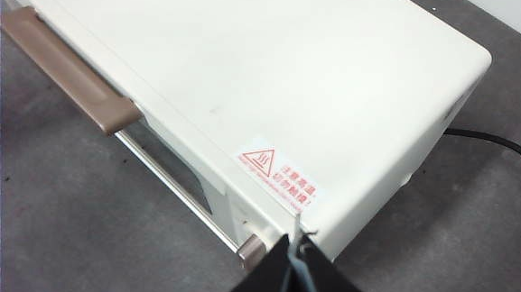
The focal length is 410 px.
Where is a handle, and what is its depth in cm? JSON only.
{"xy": [113, 112], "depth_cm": 26.0}
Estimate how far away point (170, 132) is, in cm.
24.8
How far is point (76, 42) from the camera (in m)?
0.268
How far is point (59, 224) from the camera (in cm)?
41.3
